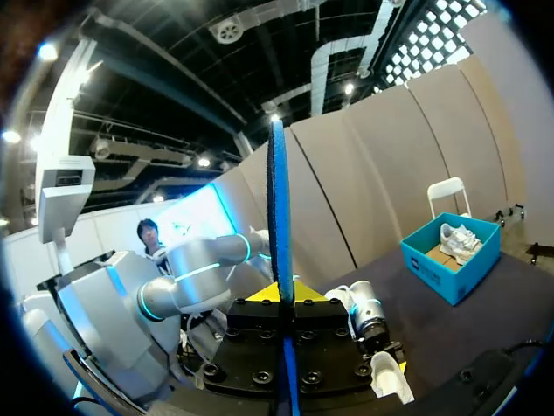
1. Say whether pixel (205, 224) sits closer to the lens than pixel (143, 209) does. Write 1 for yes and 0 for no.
1
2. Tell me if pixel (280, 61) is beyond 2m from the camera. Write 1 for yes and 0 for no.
1
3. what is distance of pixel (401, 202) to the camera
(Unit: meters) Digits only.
1.64
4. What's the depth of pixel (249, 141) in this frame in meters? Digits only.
5.43
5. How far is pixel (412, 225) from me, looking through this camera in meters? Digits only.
1.63
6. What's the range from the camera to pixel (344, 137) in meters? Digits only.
1.67
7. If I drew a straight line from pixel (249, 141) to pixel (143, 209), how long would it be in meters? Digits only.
3.71
